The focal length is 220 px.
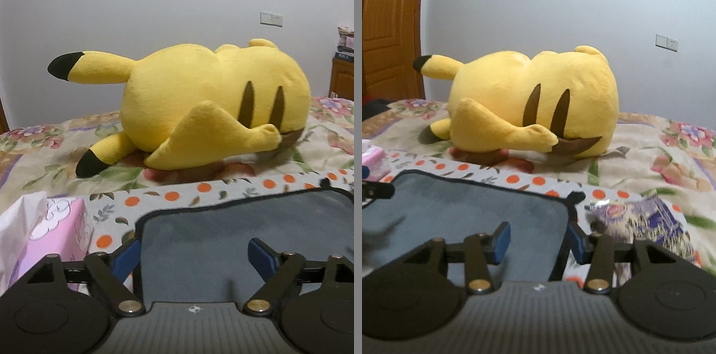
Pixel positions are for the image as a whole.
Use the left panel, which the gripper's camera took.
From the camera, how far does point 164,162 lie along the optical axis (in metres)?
0.35

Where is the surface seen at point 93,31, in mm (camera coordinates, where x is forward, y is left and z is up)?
(1089, 552, 936)

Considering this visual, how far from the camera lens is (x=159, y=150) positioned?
34.2cm

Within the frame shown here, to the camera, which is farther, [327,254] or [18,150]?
[18,150]

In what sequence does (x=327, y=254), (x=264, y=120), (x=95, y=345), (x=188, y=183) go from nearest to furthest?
(x=95, y=345) < (x=327, y=254) < (x=188, y=183) < (x=264, y=120)

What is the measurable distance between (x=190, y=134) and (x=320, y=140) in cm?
40.1

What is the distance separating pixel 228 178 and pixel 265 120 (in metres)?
0.13

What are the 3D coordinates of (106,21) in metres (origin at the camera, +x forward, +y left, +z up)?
(1.063, 0.469, 0.989)

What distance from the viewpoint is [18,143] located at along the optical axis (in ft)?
1.73

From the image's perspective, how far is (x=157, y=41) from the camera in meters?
1.19

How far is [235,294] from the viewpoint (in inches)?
6.48

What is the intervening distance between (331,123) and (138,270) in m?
0.74

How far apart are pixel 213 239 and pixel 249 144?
17.6cm

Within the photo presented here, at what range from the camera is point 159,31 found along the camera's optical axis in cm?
115.3

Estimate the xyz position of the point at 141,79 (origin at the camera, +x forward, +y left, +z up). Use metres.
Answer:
(0.340, 0.062, 0.164)

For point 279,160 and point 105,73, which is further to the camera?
point 279,160

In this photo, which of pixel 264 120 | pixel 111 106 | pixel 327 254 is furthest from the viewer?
pixel 111 106

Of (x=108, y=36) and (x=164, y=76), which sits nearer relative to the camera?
(x=164, y=76)

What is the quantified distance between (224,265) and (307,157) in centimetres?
35.3

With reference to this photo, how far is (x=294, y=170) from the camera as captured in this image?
0.39 m

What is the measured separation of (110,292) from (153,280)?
5.18 inches

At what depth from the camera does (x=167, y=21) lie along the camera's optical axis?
1.12m

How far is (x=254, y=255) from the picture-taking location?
12.3 cm
